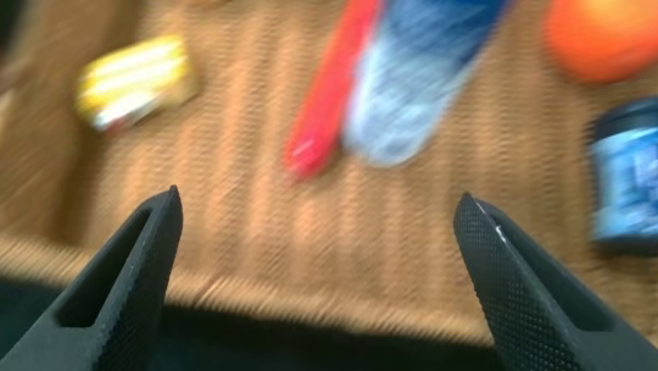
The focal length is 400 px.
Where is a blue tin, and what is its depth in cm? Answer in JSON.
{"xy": [636, 172], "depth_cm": 20.7}
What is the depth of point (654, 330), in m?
0.227
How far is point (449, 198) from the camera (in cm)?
25.6
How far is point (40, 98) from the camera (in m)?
0.233
